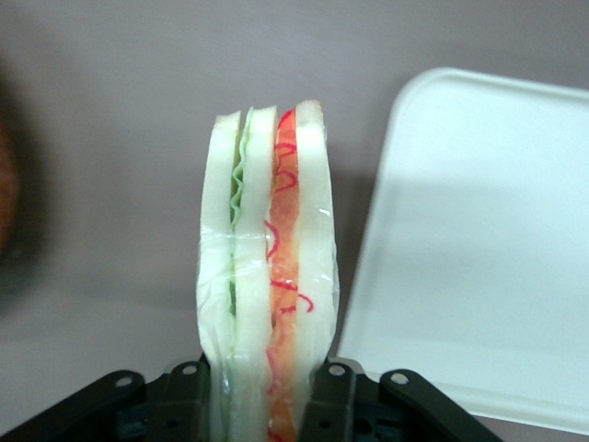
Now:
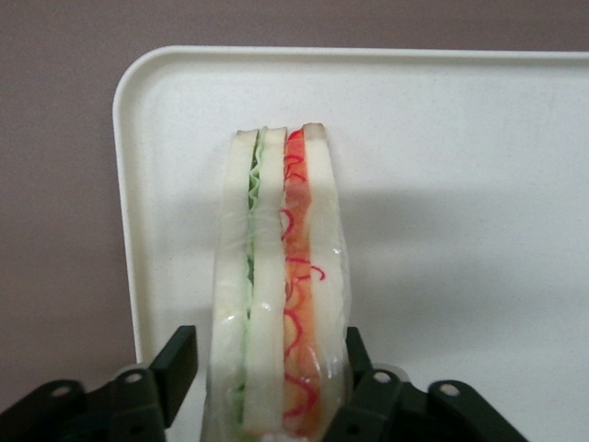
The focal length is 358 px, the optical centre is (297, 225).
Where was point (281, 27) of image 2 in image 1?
[528, 63]
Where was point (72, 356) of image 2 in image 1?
hidden
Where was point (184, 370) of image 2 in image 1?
on the gripper
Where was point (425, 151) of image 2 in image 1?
out of view
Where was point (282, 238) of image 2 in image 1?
moved
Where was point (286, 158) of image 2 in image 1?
moved
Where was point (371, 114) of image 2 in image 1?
[575, 140]
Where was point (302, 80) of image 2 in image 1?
[531, 107]
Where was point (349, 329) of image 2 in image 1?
on the gripper
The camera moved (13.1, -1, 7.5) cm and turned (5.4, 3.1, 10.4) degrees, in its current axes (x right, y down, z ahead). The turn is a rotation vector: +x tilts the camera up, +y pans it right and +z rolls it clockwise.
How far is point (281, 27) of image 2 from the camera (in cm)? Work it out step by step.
Match in image 1: (528, 63)
Lens distortion: small
Corrected for the turn = (528, 63) rotated by (-5.4, -3.1, -10.4) degrees = (466, 72)
Disparity in x = 466 - 281 = 185 px
Pixels from centre = 466 - 297 = 169 px
Depth = (focal length * move right - pixels from centre * move ahead) / disparity = (358 * 13.1 - 169 * 7.5) / 185 = (4689.8 - 1267.5) / 185 = 3422.3 / 185 = 18.5 cm
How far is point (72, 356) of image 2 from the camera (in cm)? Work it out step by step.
Match in image 1: hidden, so can't triangulate
Estimated depth ≈ 21.2 cm
